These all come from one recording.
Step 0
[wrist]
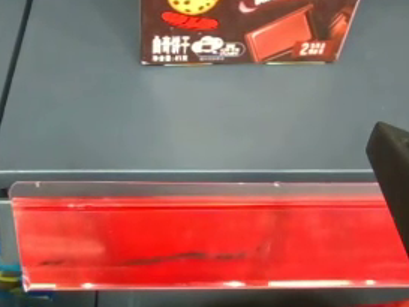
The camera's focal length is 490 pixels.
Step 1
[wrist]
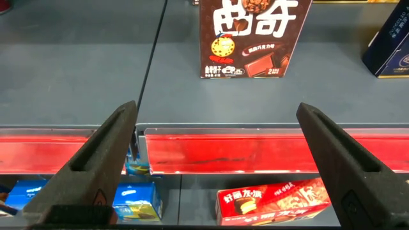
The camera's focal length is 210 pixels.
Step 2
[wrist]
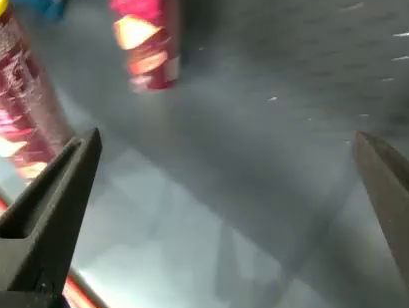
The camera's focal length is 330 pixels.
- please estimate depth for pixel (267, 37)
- 36.8 centimeters
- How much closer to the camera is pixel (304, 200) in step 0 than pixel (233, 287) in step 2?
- 12.7 centimeters
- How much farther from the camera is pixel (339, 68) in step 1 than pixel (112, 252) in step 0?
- 4.1 centimeters
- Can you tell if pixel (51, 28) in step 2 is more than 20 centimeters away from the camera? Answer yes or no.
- yes
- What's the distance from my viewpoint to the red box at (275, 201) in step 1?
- 44.0 centimeters
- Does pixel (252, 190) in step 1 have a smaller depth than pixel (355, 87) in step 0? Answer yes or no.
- no
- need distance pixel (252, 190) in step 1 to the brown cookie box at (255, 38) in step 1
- 36.0 centimeters
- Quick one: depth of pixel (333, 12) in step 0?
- 20.6 centimeters
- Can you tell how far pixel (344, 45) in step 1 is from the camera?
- 25.6 centimeters
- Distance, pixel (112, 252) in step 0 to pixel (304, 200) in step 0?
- 7.5 centimeters
